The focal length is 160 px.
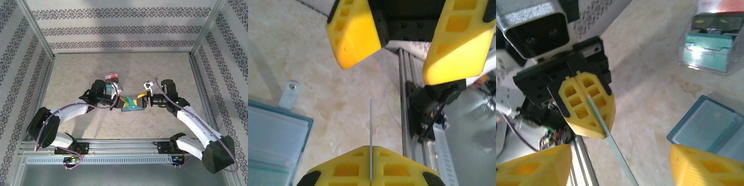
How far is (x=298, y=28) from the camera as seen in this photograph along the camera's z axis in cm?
42.9

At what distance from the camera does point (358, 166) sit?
6.9 centimetres

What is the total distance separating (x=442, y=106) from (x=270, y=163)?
0.353 m

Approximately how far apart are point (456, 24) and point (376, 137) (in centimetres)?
26.8

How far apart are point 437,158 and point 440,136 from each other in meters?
0.075

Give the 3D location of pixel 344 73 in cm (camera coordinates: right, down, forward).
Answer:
(-6.8, -4.9, 40.0)

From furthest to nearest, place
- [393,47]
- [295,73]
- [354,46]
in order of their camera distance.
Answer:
[393,47], [295,73], [354,46]

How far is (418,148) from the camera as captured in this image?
1.163 ft

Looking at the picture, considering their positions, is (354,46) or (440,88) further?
(440,88)

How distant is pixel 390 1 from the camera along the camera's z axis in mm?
148

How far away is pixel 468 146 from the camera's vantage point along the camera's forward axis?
1.478 feet

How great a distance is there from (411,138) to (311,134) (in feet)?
0.711

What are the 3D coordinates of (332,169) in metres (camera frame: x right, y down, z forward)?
(-0.016, 0.031, 0.065)

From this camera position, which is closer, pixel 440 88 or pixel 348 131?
pixel 348 131

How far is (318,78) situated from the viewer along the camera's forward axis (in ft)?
1.142

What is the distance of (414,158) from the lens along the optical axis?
334 millimetres

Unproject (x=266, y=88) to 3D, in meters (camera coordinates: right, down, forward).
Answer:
(-0.182, -0.009, 0.276)

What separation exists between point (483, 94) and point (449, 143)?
527mm

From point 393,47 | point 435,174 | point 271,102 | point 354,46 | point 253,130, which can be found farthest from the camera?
point 393,47

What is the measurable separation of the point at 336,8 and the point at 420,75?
49.7 centimetres

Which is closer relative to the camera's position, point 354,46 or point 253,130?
point 354,46

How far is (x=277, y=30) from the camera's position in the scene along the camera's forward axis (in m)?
0.382

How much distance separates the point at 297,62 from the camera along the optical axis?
0.348 m
